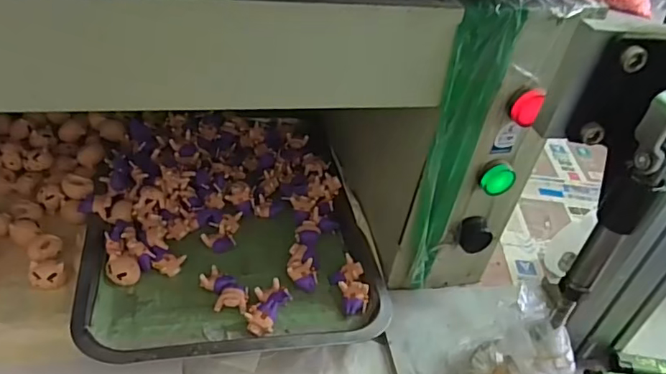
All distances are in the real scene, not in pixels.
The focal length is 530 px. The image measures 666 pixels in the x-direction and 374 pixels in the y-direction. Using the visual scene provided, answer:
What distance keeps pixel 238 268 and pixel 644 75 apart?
0.36 metres

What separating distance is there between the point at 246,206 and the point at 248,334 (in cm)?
15.2

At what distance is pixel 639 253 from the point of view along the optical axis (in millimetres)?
391

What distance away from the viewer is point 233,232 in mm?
520

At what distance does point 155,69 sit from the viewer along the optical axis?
0.60 meters

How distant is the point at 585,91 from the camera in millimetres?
271

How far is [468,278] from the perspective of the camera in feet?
1.74

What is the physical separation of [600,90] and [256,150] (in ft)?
1.35

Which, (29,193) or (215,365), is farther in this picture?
(29,193)

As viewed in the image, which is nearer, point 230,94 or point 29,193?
point 29,193

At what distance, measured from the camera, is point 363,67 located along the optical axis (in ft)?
2.14

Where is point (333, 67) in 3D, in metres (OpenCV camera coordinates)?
(0.000, -0.147, 0.656)

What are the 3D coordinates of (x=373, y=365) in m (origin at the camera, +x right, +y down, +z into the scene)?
(0.035, 0.152, 0.450)

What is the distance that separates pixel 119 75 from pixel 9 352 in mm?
312

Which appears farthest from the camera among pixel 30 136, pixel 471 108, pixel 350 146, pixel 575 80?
pixel 350 146

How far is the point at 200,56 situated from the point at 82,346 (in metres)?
0.36

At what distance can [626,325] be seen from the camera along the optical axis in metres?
0.46

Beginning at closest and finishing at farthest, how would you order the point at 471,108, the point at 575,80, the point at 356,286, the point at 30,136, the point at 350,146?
the point at 575,80, the point at 471,108, the point at 356,286, the point at 30,136, the point at 350,146

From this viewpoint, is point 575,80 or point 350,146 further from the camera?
point 350,146

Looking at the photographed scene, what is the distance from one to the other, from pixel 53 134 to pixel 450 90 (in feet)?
1.39

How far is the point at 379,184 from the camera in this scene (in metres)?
0.56

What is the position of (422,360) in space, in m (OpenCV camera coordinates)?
(0.076, 0.147, 0.451)

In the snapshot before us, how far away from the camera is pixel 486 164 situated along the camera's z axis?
1.422 ft
